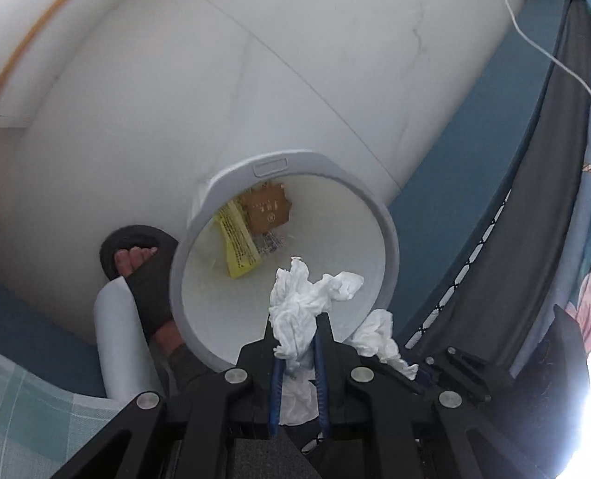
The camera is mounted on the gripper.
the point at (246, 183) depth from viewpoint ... 17.9 cm
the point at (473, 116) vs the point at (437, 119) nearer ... The point at (473, 116)
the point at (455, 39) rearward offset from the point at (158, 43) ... 15.7 cm
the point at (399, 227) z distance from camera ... 42.8 cm
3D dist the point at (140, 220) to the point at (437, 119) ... 58.8 cm
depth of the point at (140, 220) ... 37.8 cm
